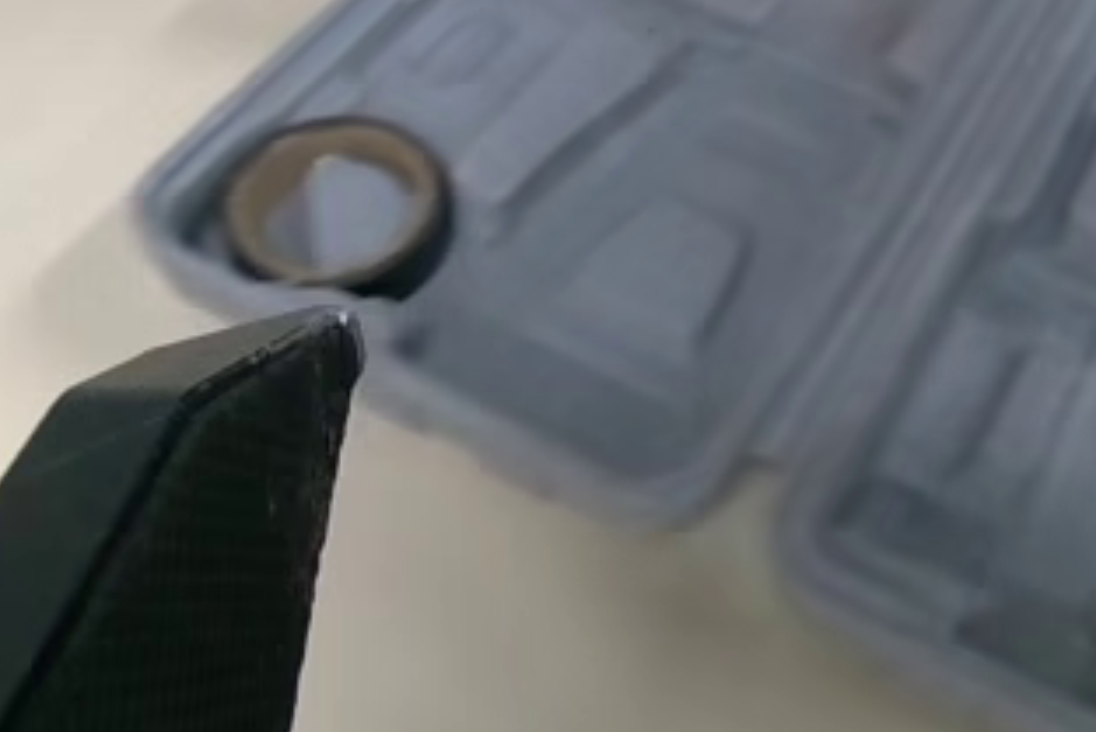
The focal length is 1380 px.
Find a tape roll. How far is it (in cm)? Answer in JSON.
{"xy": [271, 173], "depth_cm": 26.0}
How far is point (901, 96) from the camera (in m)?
0.287
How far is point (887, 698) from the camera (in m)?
0.217
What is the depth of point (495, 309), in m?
0.249
